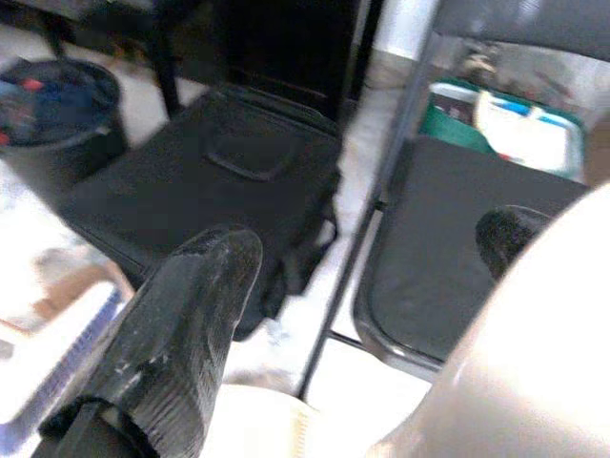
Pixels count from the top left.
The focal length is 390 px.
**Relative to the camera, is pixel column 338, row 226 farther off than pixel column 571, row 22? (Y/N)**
Y

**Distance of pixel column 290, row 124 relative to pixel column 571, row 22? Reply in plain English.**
The segment joining pixel column 571, row 22 and pixel column 290, row 124 has a length of 52.6 cm.

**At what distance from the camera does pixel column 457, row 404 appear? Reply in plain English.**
The depth at pixel column 457, row 404 is 8.2 cm.

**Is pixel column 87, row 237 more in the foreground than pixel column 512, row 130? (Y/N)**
Y

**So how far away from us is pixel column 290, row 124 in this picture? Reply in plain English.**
Pixel column 290, row 124 sits 83.1 cm from the camera.

